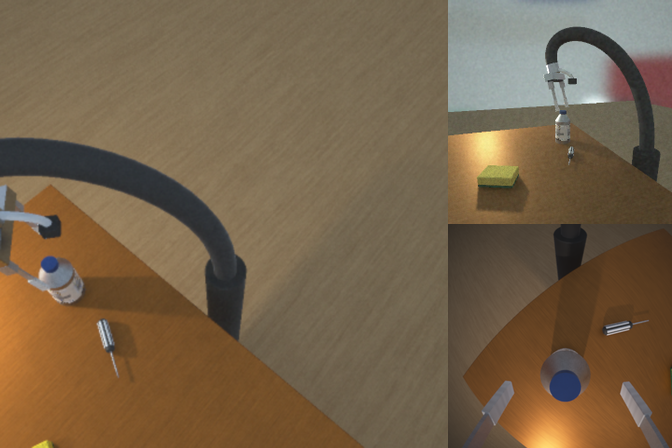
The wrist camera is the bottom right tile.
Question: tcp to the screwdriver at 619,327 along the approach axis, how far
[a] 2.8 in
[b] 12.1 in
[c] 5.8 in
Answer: c

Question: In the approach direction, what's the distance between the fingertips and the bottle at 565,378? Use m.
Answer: 0.010 m

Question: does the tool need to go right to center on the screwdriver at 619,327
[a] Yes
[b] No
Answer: a

